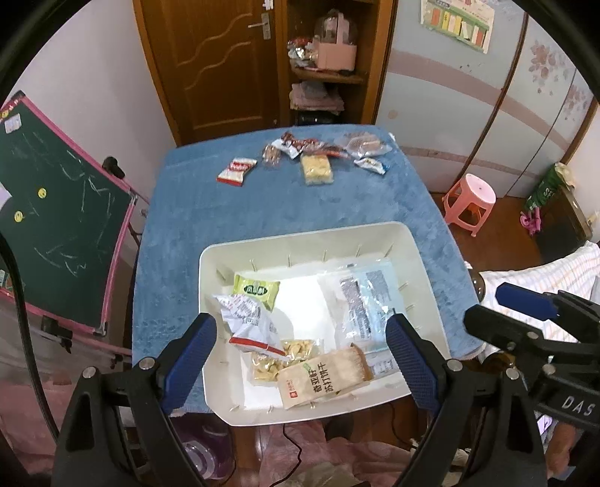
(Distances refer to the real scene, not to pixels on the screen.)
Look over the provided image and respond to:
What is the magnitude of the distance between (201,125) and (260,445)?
6.574ft

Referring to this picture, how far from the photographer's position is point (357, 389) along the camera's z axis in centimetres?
28.8

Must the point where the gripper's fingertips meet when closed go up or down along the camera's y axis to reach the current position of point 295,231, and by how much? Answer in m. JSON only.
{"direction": "up", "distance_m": 0.076}

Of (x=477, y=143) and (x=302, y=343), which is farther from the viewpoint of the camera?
(x=477, y=143)

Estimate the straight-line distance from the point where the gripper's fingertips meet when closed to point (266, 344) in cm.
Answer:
15.2

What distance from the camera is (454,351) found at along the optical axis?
30.7cm

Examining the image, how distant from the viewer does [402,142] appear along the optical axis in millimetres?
1015

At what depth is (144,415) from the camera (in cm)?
4.6

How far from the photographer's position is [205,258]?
0.308 m

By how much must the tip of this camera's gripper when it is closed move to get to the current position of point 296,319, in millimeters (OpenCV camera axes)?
(-3, 66, 215)

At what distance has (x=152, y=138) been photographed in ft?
3.763

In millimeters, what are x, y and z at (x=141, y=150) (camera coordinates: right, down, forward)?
(-944, -627, 1047)

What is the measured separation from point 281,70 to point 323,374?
61.93 inches

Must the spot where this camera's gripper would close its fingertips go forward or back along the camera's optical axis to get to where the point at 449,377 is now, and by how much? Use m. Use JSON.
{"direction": "back", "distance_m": 0.069}

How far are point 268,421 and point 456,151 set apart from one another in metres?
1.513

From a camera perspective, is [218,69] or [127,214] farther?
[218,69]

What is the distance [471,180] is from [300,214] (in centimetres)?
125.0

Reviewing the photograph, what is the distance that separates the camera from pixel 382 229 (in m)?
0.341

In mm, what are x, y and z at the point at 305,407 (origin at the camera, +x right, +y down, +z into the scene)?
(9, 202, 254)

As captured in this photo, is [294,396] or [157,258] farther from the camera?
[157,258]

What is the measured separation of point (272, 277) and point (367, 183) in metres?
0.295

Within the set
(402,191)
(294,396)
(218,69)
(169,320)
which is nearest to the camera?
(294,396)

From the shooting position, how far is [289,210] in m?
0.444

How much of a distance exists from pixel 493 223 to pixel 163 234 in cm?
196.6

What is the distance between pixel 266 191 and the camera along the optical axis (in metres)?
0.468

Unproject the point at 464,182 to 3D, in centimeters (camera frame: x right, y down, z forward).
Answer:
(97.3, -41.7, 104.8)

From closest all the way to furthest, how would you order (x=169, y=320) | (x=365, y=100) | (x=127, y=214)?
(x=169, y=320)
(x=127, y=214)
(x=365, y=100)
